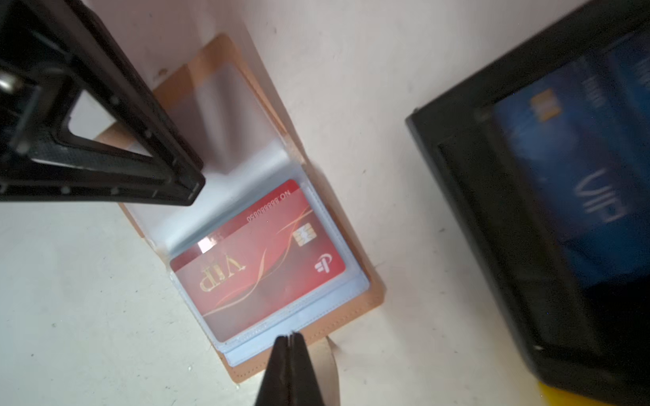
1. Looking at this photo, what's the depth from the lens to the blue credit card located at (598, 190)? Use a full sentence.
The blue credit card located at (598, 190) sits 13.0 cm from the camera.
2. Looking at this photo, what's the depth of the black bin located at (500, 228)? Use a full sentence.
The black bin located at (500, 228) sits 11.4 cm from the camera.
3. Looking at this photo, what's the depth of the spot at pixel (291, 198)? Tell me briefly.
The spot at pixel (291, 198) sits 13.9 cm from the camera.
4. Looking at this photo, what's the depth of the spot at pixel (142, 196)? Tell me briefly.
The spot at pixel (142, 196) sits 10.6 cm from the camera.
